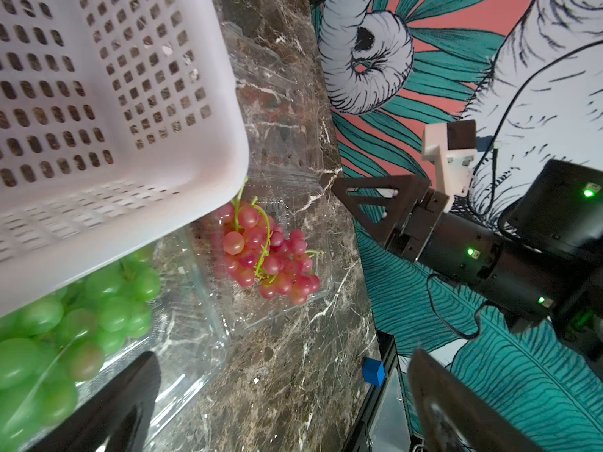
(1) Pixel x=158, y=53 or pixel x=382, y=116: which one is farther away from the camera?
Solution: pixel x=382, y=116
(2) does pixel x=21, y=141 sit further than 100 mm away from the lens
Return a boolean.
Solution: true
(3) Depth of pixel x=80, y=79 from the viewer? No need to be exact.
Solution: 173 mm
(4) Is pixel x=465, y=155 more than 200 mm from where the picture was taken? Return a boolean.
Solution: true
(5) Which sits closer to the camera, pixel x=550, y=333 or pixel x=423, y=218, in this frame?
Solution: pixel x=423, y=218
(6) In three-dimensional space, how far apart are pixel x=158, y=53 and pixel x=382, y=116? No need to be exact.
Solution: 446 mm
